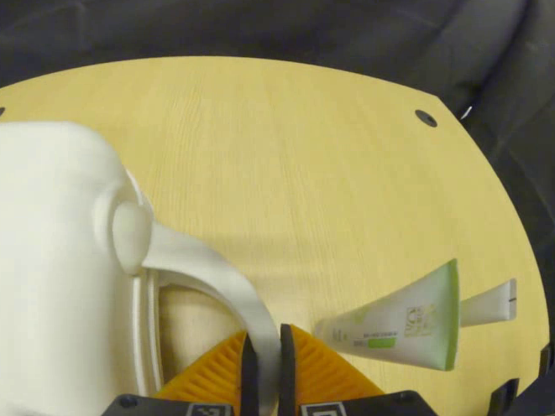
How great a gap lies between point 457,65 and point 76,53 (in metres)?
1.220

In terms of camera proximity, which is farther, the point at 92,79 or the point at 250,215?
the point at 92,79

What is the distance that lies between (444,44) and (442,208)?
605 millimetres

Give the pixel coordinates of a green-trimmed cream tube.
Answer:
[405,319]

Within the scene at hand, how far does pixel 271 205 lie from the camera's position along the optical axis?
0.310 metres

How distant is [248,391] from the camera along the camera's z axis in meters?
0.077

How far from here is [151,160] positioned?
0.313 m

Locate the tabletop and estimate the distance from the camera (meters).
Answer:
(304, 160), 0.362 meters

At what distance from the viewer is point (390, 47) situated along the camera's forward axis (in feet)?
1.963

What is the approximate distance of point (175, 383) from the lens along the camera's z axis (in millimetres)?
78

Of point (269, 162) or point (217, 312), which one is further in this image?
point (269, 162)

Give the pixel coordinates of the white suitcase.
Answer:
(8,279)

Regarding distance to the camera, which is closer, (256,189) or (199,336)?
(199,336)

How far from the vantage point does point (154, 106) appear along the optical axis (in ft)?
1.231

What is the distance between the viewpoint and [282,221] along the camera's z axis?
302 mm

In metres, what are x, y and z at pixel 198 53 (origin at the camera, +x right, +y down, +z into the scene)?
(-0.234, -0.537, 0.655)

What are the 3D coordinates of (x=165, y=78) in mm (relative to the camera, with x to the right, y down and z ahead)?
(-215, -289, 429)

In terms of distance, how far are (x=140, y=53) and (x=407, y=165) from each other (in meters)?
0.822

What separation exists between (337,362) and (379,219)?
0.268 meters

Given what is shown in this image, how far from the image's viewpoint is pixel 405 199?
37.0 centimetres
